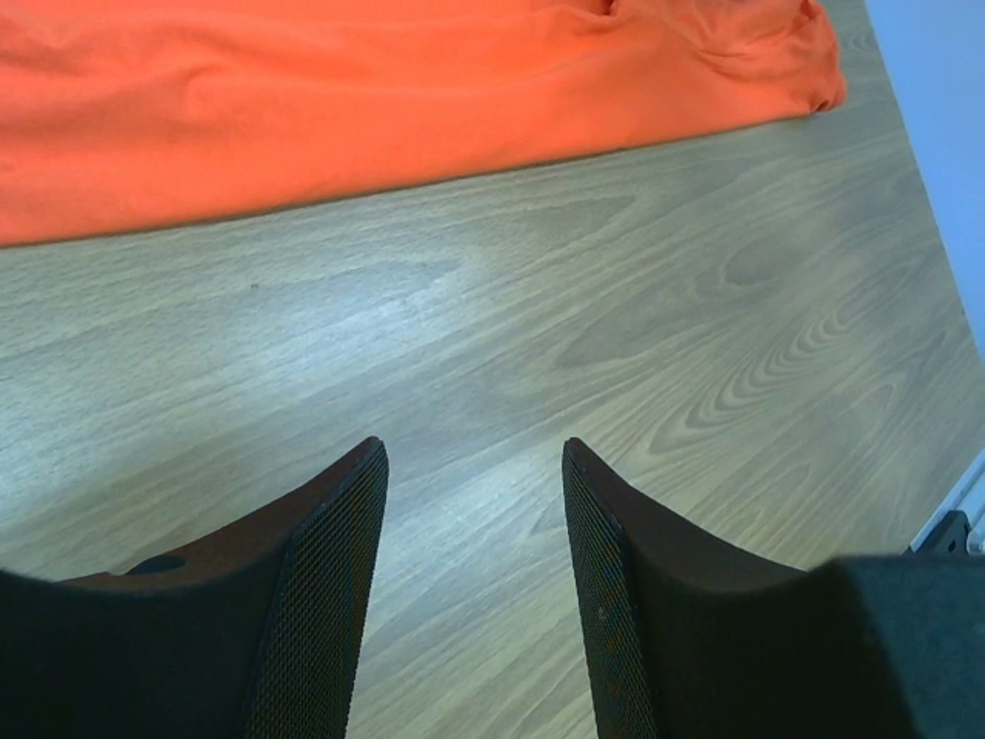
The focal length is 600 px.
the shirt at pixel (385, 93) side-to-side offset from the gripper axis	4.3 centimetres to the left.
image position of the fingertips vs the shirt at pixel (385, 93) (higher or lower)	Lower.
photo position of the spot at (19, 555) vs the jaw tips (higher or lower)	Lower.
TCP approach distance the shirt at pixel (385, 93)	18.4 centimetres.
